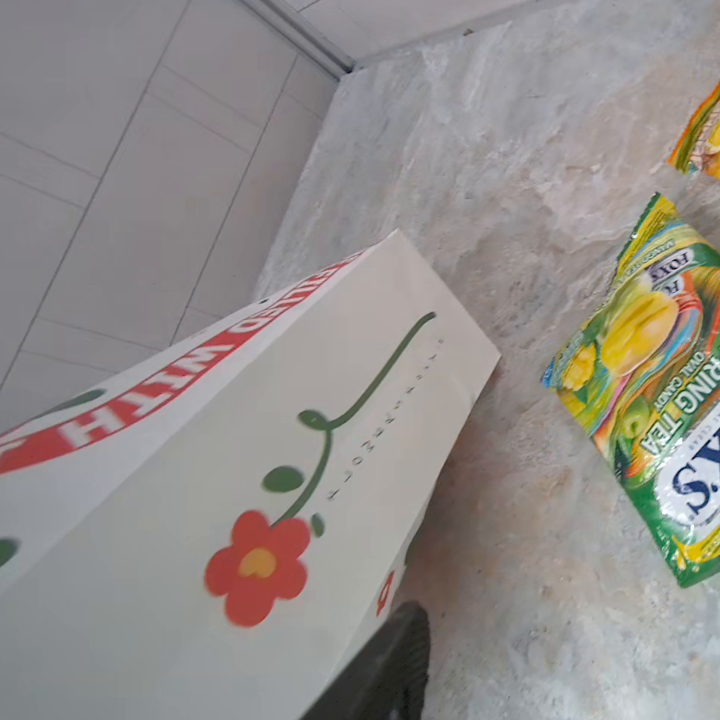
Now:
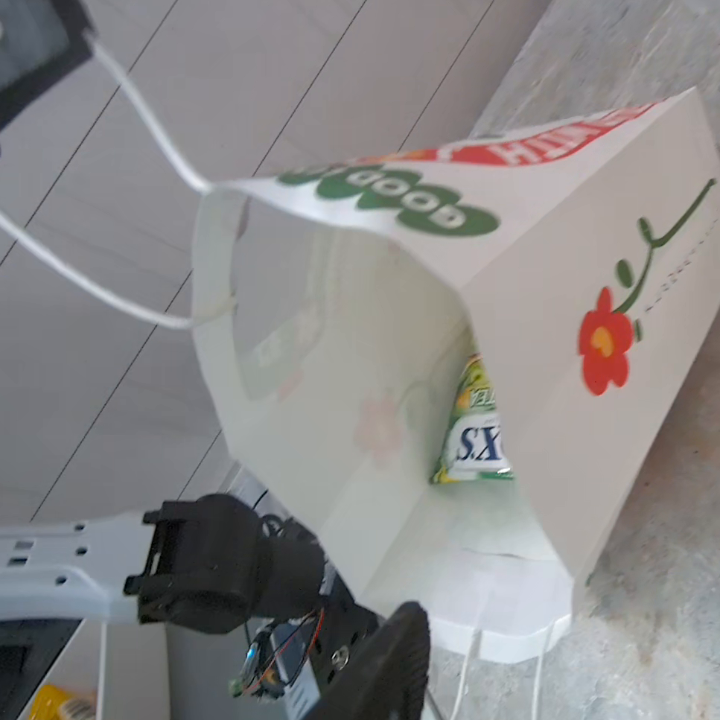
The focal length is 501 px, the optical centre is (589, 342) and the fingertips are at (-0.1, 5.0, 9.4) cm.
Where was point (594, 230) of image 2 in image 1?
[218, 462]
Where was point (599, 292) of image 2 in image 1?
[236, 521]
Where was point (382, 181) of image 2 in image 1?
out of view
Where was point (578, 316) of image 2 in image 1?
[204, 560]
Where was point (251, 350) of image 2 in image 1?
out of view
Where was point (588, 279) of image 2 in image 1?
[221, 514]
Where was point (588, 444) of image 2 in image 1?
[244, 683]
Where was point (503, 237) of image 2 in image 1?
[24, 559]
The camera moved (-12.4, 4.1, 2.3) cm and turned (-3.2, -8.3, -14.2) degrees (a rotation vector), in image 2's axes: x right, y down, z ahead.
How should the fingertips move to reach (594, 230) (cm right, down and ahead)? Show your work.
Same point in image 1: (218, 462)
Lens distortion: small
Without the rotation = (218, 462) rotated by (3.2, 8.3, 14.2) degrees = (309, 347)
Parallax in x = 309 - 594 = -285 px
Pixels from centre = 309 - 589 = -280 px
Depth = (focal length * move right - pixels from centre * move ahead) / parallax = (501 * (-12.4) - (-280) * 2.3) / (-285) = (-6212.4 - (-644)) / (-285) = -5568.4 / (-285) = 19.5 cm
Right of the camera ≈ 0.2 cm
Down from the camera ≈ -4.1 cm
From the fingertips = (right, down, depth) - fingertips = (0.2, -4.1, 19.5) - (-0.1, 5.0, 9.4) = (0.3, -9.1, 10.1) cm
Between the fingers? no
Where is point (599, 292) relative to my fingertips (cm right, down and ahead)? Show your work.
Same point in image 1: (236, 521)
Lens distortion: small
Without the rotation = (236, 521) rotated by (3.2, 8.3, 14.2) degrees = (313, 402)
Parallax in x = 313 - 599 = -286 px
Pixels from centre = 313 - 589 = -276 px
Depth = (focal length * move right - pixels from centre * move ahead) / parallax = (501 * (-12.4) - (-276) * 2.3) / (-286) = (-6212.4 - (-634.8)) / (-286) = -5577.6 / (-286) = 19.5 cm
Right of the camera = (x - centre x) * depth / focal length = (599 - 589) * 19.5 / 501 = 0.4 cm
Down from the camera = (y - centre y) * depth / focal length = (292 - 342) * 19.5 / 501 = -1.9 cm
From the fingertips = (right, down, depth) - fingertips = (0.4, -1.9, 19.5) - (-0.1, 5.0, 9.4) = (0.5, -6.9, 10.1) cm
Between the fingers? no
